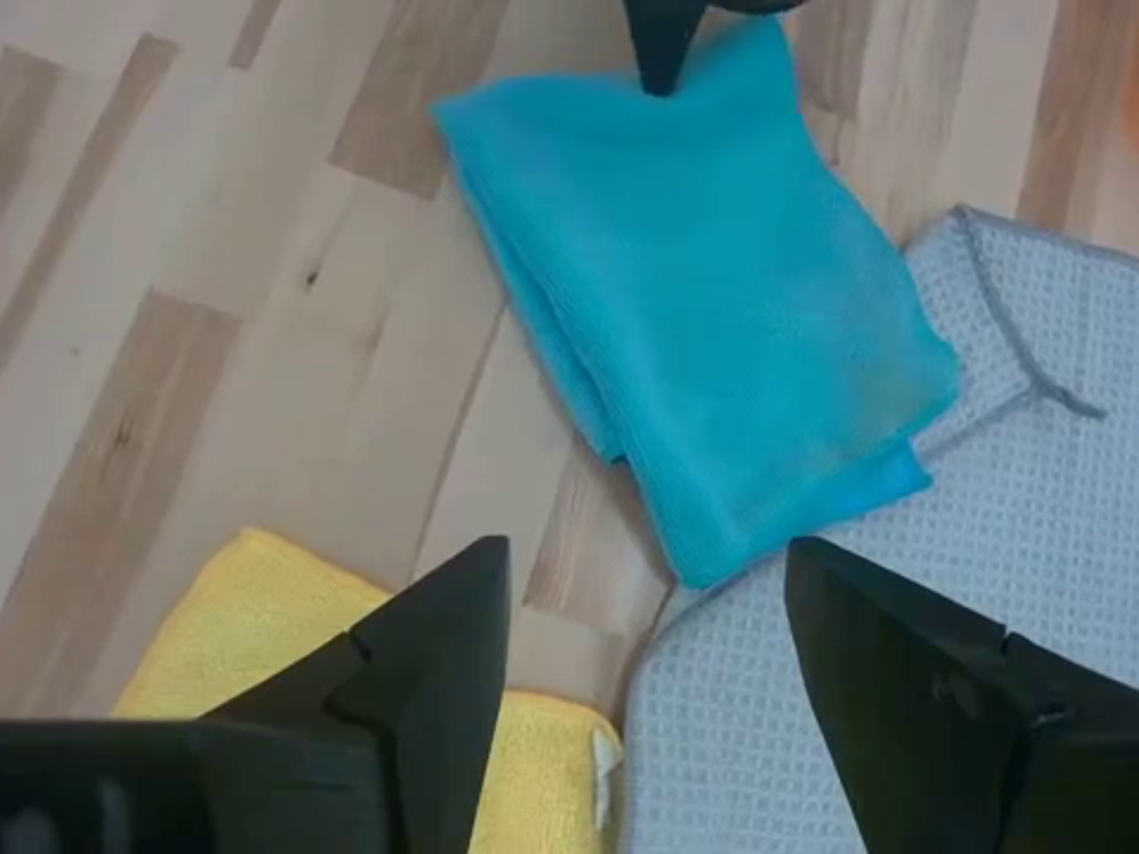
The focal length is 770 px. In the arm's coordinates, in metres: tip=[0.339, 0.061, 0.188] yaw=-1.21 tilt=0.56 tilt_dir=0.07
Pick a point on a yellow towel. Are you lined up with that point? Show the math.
Yellow towel: pixel (271, 603)
Spot straight below the gripper: (513, 565)
Offset right in the picture ≈ -0.090 m
Offset up in the picture ≈ -0.014 m
Picture right, in the arm's axes = (cos(yaw), sin(yaw)) = (cos(-1.21), sin(-1.21)) = (0.353, -0.936)
Picture up, in the arm's axes = (-sin(yaw), cos(yaw)) = (0.936, 0.353)
Move = offset right × picture right + offset up × picture up = -0.090 × (0.353, -0.936) + (-0.014) × (0.936, 0.353) = (-0.045, 0.079) m
Goal = tip + move = (0.339, 0.061) + (-0.045, 0.079) = (0.294, 0.140) m
Length of the move = √((-0.045)² + 0.079²) = 0.091 m
Lined up (within 0.02 m)? 0.091 ≥ 0.02, so no
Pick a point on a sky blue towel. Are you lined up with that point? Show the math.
Sky blue towel: pixel (751, 364)
Spot straight below the gripper: (513, 565)
Offset right in the picture ≈ 0.099 m
Offset up in the picture ≈ 0.086 m
Picture right, in the arm's axes = (cos(yaw), sin(yaw)) = (cos(-1.21), sin(-1.21)) = (0.353, -0.936)
Picture up, in the arm's axes = (-sin(yaw), cos(yaw)) = (0.936, 0.353)
Move = offset right × picture right + offset up × picture up = 0.099 × (0.353, -0.936) + 0.086 × (0.936, 0.353) = (0.115, -0.062) m
Goal = tip + move = (0.339, 0.061) + (0.115, -0.062) = (0.454, -0.001) m
Length of the move = √(0.115² + (-0.062)²) = 0.131 m
Lined up (within 0.02 m)? 0.131 ≥ 0.02, so no
